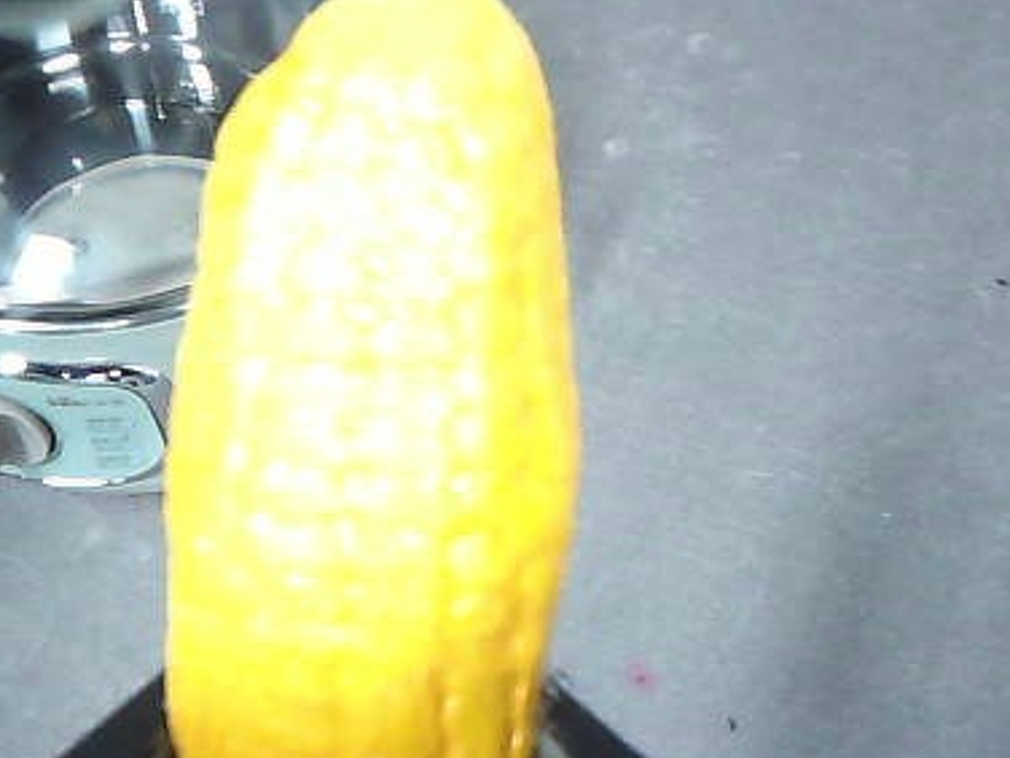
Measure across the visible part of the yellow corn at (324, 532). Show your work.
True size: about 3.4 cm
Edge pixels: (167, 528), (569, 540)
Size in pixels = sqrt((569 - 167)^2 + (540 - 528)^2) = 402 px
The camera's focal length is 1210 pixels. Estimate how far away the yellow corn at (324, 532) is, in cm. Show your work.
Depth = focal length * true size / size in pixels = 1210 * 3.4 / 402 = 10.2 cm
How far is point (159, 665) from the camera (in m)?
0.476
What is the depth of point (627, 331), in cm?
54.3
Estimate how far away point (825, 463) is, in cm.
51.3
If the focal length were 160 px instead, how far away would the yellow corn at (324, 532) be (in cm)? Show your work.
Depth = focal length * true size / size in pixels = 160 * 3.4 / 402 = 1.4 cm
